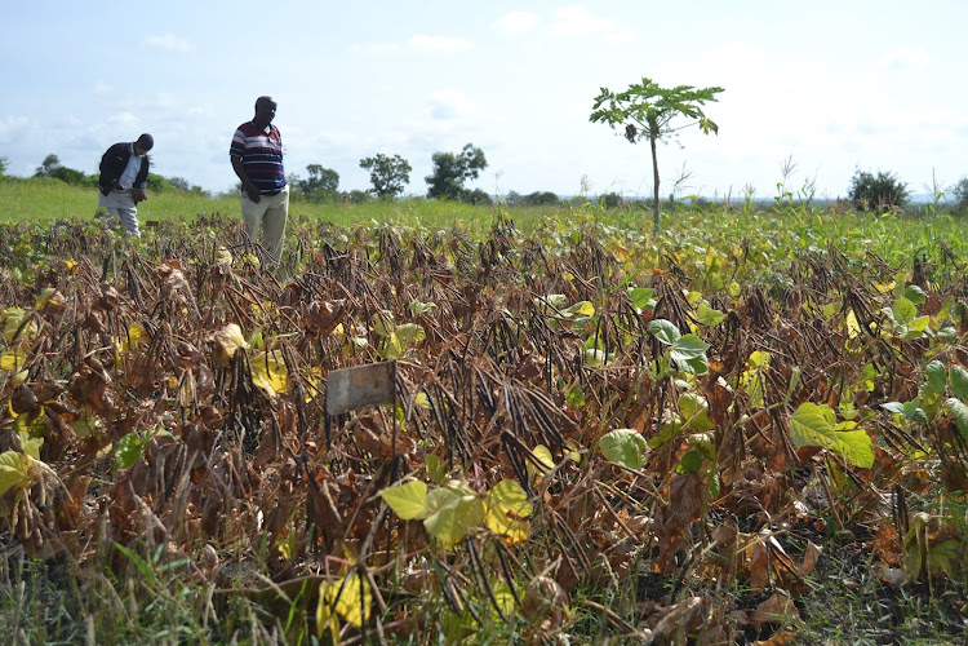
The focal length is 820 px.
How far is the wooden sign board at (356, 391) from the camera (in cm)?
132.4
